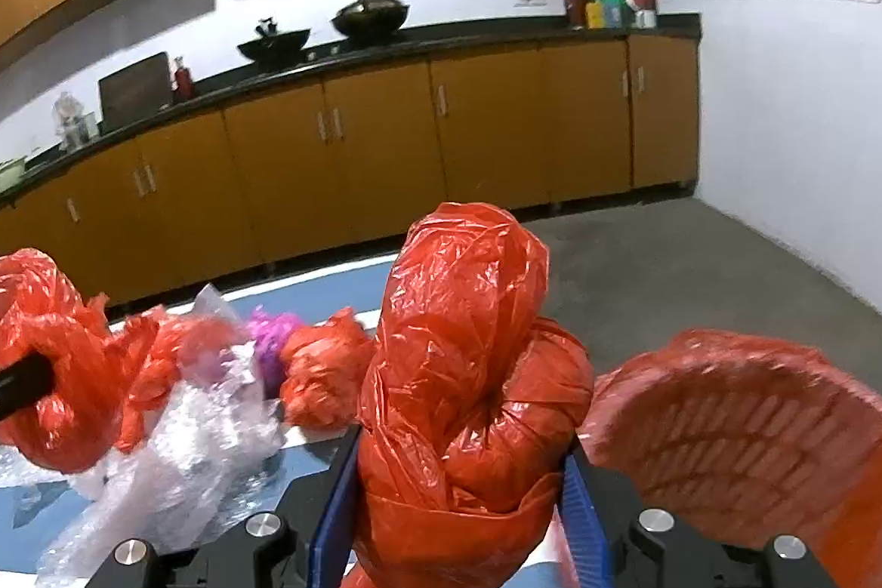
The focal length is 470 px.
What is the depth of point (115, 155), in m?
1.343
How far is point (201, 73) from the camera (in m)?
1.706
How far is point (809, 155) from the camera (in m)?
1.197
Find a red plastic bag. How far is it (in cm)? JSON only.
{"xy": [476, 393], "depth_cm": 9.6}
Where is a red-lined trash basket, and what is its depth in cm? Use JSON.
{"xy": [740, 434], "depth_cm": 33.3}
